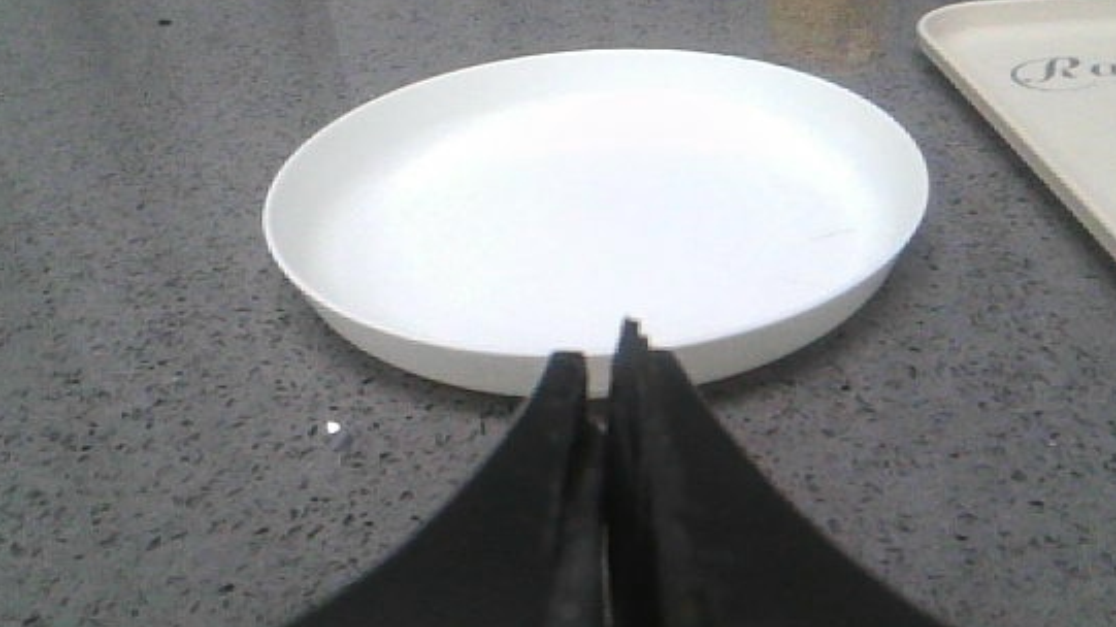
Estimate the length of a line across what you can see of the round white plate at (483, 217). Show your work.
True size ≈ 16.9 cm
Edges: (265, 221), (918, 221)
Size in the image = 918 - 265 = 653 px
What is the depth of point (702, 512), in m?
0.081
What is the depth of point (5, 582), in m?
0.191
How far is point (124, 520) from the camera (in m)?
0.204
